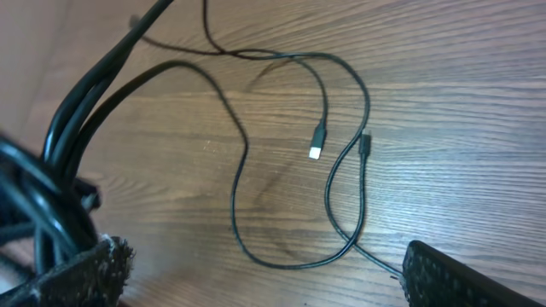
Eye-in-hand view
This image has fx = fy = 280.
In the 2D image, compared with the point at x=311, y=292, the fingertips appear higher.
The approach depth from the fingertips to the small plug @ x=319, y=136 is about 243mm.
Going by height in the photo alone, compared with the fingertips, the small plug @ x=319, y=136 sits higher.
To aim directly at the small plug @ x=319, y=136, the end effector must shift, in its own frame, down.
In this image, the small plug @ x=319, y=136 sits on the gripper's right.
